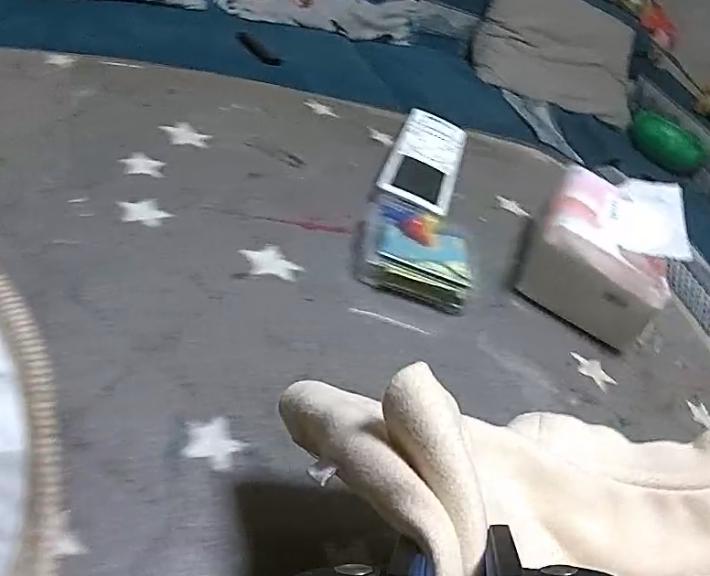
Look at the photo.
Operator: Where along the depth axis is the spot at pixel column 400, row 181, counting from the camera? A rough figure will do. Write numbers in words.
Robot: seventeen inches
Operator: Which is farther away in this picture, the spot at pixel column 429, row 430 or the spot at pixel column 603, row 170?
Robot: the spot at pixel column 603, row 170
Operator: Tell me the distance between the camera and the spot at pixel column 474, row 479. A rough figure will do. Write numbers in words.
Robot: six inches
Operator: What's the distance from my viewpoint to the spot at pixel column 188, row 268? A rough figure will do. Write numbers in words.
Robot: thirteen inches
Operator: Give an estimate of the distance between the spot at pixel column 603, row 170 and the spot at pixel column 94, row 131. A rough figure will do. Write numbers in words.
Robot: sixty-three inches
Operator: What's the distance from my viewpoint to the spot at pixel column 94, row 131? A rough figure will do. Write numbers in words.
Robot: fifteen inches
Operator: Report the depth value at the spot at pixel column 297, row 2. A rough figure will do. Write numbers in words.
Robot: sixty-seven inches
